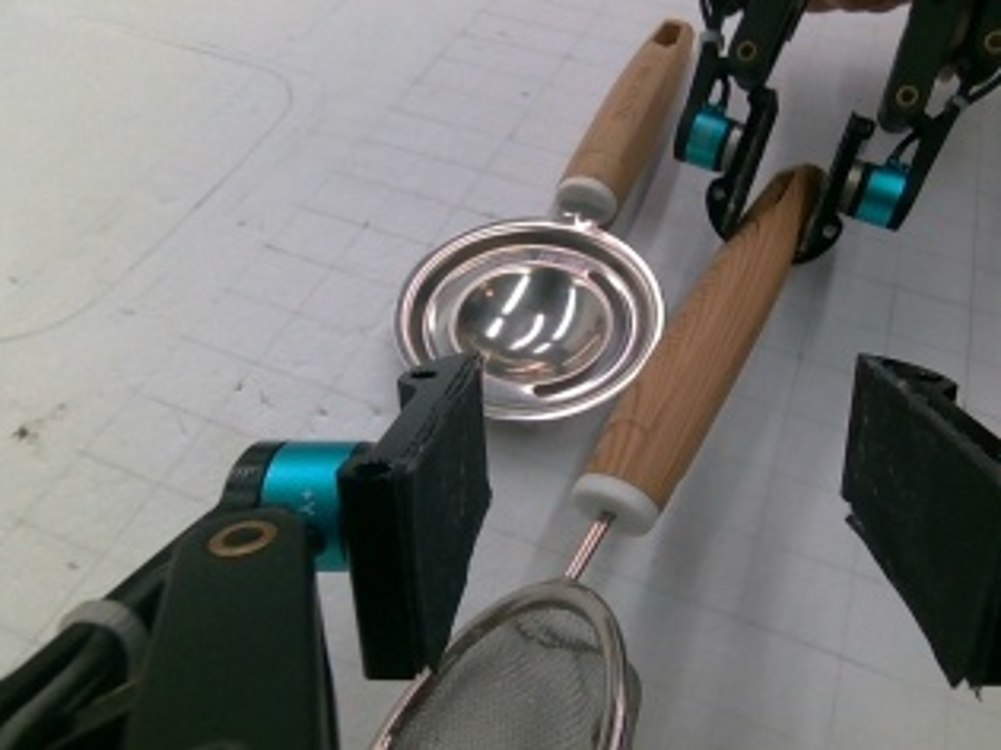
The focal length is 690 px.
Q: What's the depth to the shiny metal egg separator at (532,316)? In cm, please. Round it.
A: 19cm
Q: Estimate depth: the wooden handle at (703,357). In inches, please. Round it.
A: 6in
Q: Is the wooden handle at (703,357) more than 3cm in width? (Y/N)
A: N
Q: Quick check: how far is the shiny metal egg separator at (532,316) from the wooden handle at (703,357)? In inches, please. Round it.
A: 2in
